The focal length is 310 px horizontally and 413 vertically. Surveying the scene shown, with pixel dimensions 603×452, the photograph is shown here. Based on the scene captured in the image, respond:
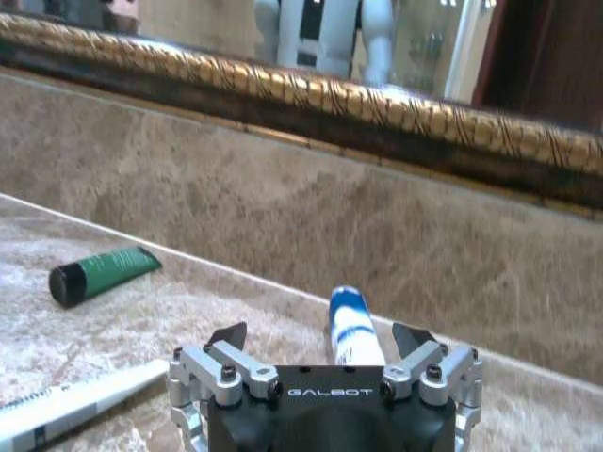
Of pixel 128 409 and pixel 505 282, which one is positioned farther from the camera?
pixel 505 282

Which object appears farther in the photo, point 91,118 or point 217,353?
point 91,118

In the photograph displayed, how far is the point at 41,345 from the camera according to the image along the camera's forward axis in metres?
0.228

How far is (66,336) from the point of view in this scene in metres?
0.240

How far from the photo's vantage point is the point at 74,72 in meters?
0.362

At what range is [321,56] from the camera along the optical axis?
1074mm

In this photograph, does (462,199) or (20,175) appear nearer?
(462,199)

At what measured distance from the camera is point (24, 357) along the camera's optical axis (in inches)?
8.57

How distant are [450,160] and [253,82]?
7.97 inches

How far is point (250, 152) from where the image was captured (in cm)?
33.8

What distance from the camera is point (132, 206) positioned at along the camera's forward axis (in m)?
0.383

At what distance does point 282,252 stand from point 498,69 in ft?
4.264

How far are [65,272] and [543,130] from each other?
1.388 feet

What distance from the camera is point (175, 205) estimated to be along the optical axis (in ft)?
1.213

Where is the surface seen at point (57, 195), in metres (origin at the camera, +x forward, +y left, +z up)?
(0.404, 0.327, 0.036)

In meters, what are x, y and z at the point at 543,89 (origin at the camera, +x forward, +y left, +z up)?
(1.050, -0.819, 0.365)

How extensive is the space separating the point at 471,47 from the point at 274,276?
1786 millimetres

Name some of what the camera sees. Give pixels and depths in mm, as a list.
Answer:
- green tube (102,271): 286 mm
